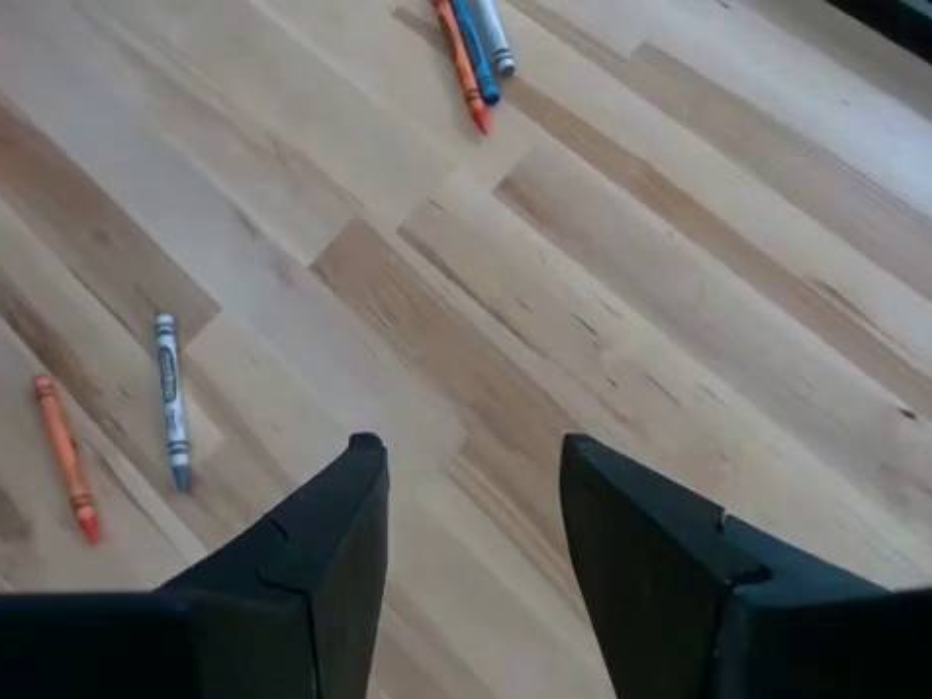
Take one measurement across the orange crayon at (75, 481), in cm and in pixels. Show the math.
True size ≈ 9.3 cm
Edges: (40, 374), (95, 542)
Size in the image = √((95 − 40)² + (542 − 374)²) = 177 px
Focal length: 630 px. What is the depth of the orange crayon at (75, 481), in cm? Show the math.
Distance from the camera = focal length × true size ÷ size in the image = 630 × 9.3 ÷ 177 = 33.1 cm
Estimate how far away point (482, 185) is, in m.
0.32
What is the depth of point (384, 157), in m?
0.33
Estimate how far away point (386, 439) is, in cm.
30.3
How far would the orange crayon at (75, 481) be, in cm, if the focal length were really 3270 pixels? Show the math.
Distance from the camera = focal length × true size ÷ size in the image = 3270 × 9.3 ÷ 177 = 171.8 cm
